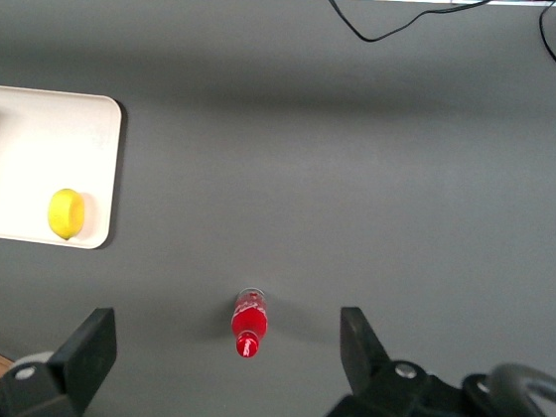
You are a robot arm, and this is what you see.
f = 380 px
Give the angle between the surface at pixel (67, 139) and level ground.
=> approx. 1 degree
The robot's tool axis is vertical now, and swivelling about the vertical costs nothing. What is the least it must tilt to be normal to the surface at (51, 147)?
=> approx. 0 degrees
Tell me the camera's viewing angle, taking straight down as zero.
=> approx. 3 degrees
